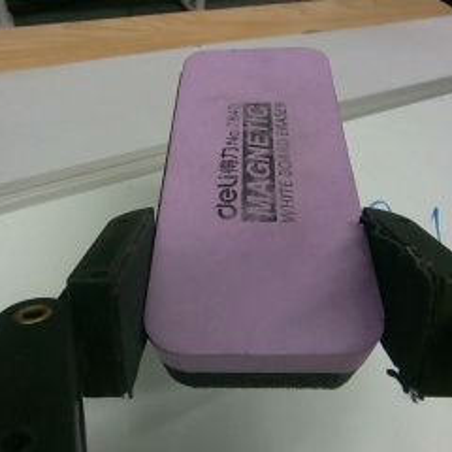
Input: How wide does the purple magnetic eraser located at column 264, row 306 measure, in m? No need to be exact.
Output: 0.05
